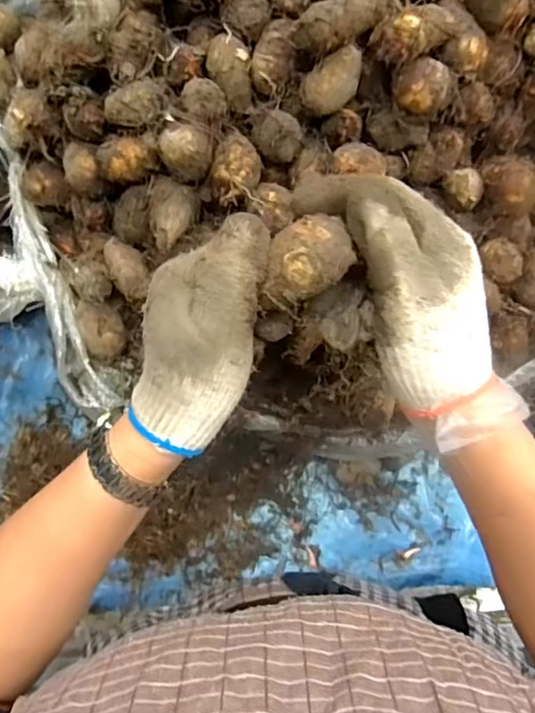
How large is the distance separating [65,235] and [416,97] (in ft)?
1.078

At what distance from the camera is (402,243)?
260mm

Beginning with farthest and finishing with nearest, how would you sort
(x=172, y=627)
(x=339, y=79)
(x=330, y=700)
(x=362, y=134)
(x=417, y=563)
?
1. (x=417, y=563)
2. (x=362, y=134)
3. (x=339, y=79)
4. (x=172, y=627)
5. (x=330, y=700)

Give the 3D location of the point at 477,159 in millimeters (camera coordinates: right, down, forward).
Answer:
(180, -170, 470)

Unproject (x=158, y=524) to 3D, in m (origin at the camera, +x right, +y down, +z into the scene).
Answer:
(-0.105, 0.161, 0.541)

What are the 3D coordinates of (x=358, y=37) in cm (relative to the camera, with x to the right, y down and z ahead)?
(6.5, -23.0, 38.9)

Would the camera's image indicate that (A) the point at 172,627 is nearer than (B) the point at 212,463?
Yes

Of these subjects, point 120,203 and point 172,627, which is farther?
point 120,203

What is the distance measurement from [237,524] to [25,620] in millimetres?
253

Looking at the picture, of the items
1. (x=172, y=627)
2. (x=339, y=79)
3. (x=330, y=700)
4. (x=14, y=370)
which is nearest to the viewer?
(x=330, y=700)

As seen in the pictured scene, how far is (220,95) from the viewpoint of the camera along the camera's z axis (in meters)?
0.408

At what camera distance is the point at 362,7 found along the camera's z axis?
0.369 metres

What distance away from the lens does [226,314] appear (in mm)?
265

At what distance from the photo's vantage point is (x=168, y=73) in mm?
420

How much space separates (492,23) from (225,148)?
0.680 feet

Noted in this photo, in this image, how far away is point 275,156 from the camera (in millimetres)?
413

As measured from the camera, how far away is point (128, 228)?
1.503 ft

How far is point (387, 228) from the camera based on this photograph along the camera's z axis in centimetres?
25.8

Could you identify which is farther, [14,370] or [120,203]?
[14,370]

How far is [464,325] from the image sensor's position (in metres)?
0.266

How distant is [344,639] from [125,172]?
1.146ft

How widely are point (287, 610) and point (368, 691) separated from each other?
2.78 inches

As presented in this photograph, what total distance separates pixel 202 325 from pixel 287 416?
233 mm
